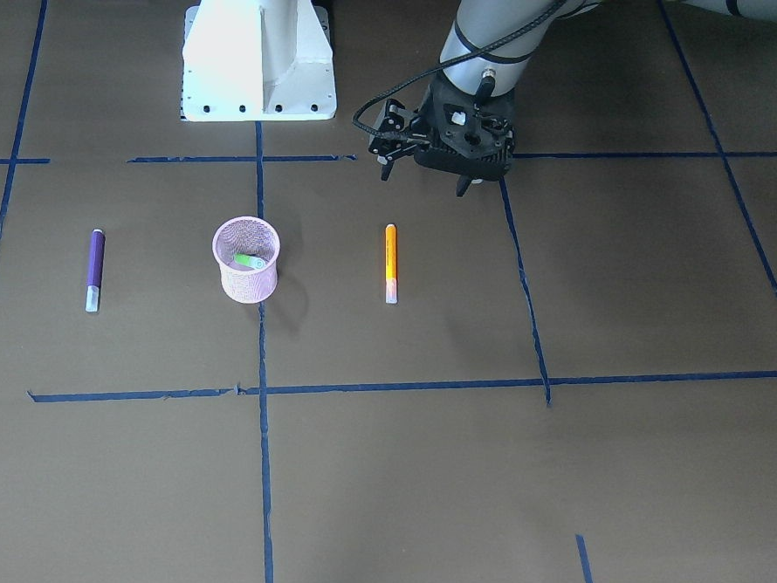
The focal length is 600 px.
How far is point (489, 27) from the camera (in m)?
0.488
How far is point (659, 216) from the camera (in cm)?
98.3
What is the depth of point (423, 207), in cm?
97.0
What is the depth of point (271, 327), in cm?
87.4
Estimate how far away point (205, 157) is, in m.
0.990
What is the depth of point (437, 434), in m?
0.820
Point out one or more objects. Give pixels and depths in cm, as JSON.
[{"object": "orange highlighter pen", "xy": [390, 234], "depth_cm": 93.6}, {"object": "purple highlighter pen", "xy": [96, 264], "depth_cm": 89.3}]
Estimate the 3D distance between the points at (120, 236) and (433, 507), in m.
0.597
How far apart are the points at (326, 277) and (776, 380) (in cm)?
67.2
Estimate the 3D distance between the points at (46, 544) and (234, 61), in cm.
79.3
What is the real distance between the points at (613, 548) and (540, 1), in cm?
65.1
